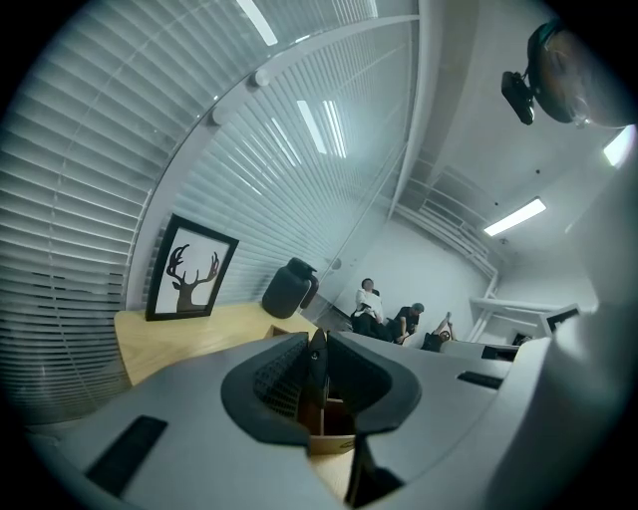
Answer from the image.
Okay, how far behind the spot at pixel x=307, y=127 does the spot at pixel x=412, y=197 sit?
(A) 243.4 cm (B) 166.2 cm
A

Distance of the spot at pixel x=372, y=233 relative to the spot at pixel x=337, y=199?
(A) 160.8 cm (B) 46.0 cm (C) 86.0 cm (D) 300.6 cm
A

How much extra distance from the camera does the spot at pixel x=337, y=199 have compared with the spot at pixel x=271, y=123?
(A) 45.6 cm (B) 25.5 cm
A

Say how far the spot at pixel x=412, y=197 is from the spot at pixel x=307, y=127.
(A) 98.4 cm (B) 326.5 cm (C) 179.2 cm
B

